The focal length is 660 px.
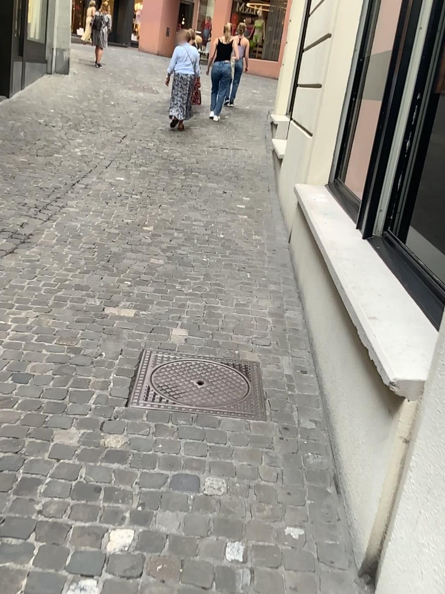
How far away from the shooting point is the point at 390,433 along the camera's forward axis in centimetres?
201

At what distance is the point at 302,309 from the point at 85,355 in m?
1.40

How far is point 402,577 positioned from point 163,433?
121cm

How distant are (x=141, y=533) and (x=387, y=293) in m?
1.21

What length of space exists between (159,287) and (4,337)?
3.87ft

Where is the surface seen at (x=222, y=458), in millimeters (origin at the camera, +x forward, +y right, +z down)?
(2489, -2, 606)

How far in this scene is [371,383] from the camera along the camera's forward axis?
2.29 m

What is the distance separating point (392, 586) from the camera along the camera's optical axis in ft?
5.50

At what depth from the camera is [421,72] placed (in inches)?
126

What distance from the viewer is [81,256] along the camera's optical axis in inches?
179

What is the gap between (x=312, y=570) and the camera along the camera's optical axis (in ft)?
6.50

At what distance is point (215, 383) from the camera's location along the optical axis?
3.06m

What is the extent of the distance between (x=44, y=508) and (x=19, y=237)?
118 inches

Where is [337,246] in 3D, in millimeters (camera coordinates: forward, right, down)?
(3185, 552, -241)

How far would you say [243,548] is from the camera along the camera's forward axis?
2.03 m

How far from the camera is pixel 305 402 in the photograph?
2978 mm

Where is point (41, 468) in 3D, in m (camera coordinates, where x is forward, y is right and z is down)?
(2.28, -0.62, 0.59)
